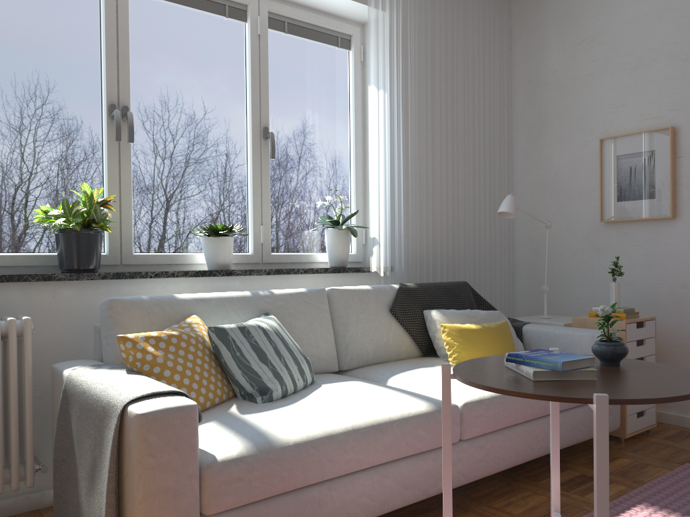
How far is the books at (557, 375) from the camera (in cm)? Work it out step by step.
Opposite edges: (505, 365), (597, 371)
Actual size ≈ 23.8 cm
Size in pixels = √((597 - 505)² + (371 - 365)²) = 92 px
Focal length ≈ 600 px
Depth = focal length · actual size / size in pixels = 600 · 23.8 / 92 = 155.2 cm
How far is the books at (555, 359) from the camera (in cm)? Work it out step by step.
Opposite edges: (505, 354), (594, 365)
Actual size ≈ 22.9 cm
Size in pixels = √((594 - 505)² + (365 - 354)²) = 90 px
Depth = focal length · actual size / size in pixels = 600 · 22.9 / 90 = 152.7 cm
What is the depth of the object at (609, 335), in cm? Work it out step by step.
Opposite edges: (600, 305), (616, 365)
Actual size ≈ 17.2 cm
Size in pixels = √((616 - 600)² + (365 - 305)²) = 62 px
Depth = focal length · actual size / size in pixels = 600 · 17.2 / 62 = 166.5 cm
